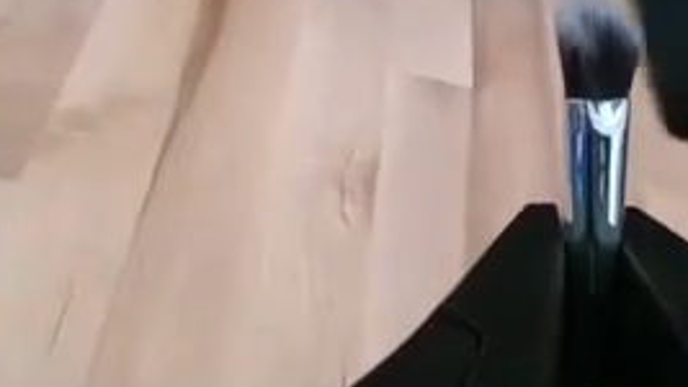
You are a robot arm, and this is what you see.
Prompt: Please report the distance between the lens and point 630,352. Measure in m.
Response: The camera sees point 630,352 at a depth of 0.086 meters.

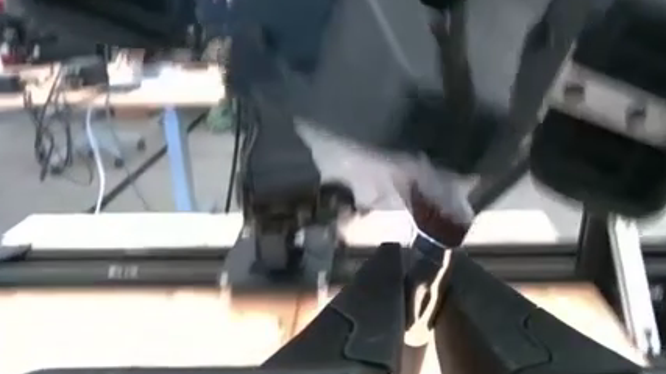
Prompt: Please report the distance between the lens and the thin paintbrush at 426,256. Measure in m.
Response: The camera sees the thin paintbrush at 426,256 at a depth of 0.090 meters.

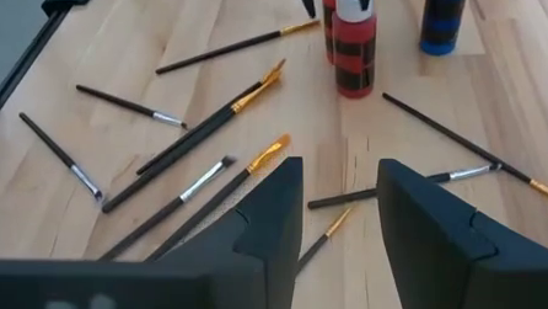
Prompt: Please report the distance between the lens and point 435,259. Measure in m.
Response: The camera sees point 435,259 at a depth of 0.070 meters.

